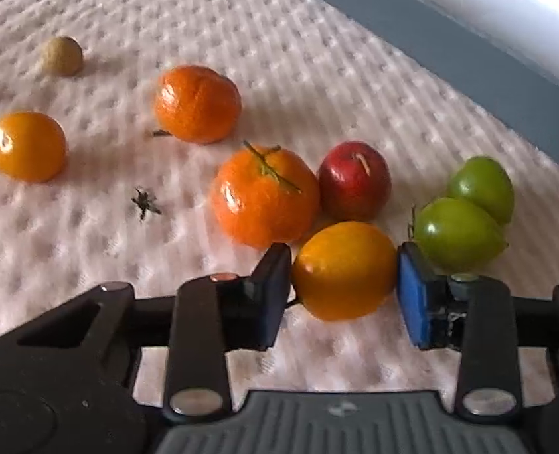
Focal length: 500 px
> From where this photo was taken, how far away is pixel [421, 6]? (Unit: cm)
About 24.4 centimetres from the camera.
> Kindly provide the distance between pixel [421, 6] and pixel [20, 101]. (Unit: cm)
roughly 23.1 centimetres
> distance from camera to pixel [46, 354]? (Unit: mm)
Pixel [46, 354] sits about 72 millimetres away.
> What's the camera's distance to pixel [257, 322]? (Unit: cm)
The camera is 11.0 centimetres from pixel [257, 322].
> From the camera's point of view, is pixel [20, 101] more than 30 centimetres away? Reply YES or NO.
NO
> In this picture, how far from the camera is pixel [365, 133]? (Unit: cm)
Maybe 23.5 centimetres.
